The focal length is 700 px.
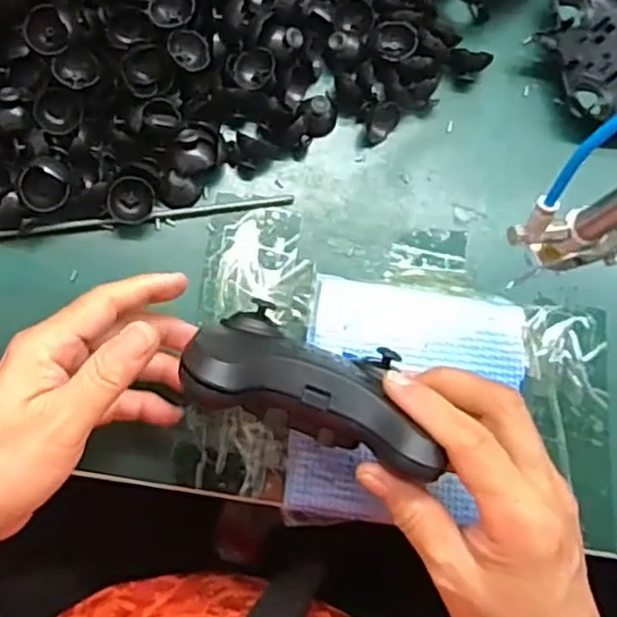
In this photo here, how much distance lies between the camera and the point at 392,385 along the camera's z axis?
32.8cm

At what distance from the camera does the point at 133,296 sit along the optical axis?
0.331 m

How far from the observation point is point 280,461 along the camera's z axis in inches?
15.65

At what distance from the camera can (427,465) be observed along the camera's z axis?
0.309 m

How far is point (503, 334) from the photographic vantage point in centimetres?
42.0

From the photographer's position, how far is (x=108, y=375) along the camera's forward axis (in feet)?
0.958

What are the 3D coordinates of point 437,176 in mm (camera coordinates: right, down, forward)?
(81, -87, 458)

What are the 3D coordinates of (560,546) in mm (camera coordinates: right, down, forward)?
(95, 89, 298)

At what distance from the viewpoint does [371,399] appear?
1.046 feet

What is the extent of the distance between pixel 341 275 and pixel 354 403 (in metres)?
0.128

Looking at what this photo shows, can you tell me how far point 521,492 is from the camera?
29.8cm

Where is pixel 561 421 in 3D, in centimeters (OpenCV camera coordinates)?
(14.3, 6.2, 43.7)

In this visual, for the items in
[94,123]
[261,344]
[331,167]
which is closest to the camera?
[261,344]

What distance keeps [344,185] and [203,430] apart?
17.3 centimetres

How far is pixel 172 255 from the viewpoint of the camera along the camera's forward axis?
41.6 centimetres

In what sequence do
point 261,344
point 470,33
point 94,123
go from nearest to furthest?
point 261,344 < point 94,123 < point 470,33

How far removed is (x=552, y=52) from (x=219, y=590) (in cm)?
40.9

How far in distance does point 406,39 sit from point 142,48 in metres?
0.171

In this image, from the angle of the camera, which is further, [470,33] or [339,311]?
[470,33]

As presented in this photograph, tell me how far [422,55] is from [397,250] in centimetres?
12.9

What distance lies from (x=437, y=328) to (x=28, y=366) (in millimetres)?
228

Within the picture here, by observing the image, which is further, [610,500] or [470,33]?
[470,33]
